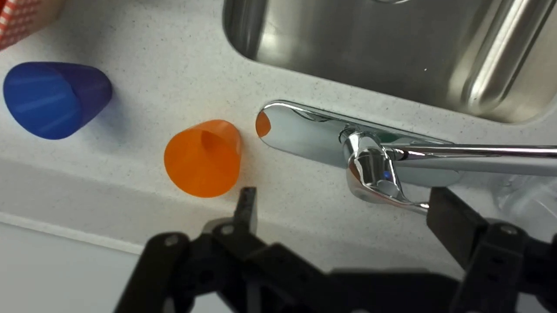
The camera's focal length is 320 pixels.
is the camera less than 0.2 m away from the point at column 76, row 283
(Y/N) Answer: N
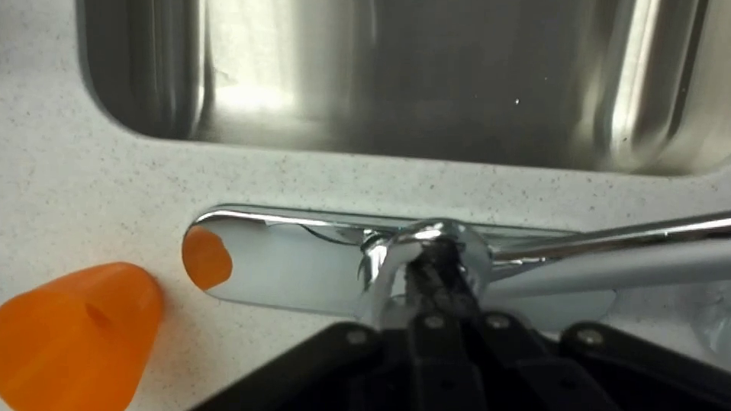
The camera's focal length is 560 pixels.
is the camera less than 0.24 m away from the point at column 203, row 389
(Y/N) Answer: N
